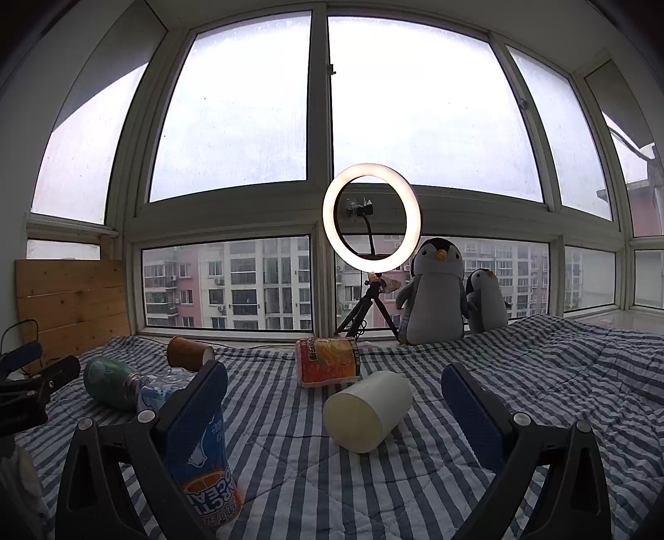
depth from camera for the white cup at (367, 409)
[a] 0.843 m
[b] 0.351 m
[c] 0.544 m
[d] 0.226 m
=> d
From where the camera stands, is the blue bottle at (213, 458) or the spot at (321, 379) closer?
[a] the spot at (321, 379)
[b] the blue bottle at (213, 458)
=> b
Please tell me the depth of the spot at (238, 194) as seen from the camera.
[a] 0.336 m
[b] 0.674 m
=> b
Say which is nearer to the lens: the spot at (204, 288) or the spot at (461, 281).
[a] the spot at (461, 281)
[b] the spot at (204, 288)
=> a
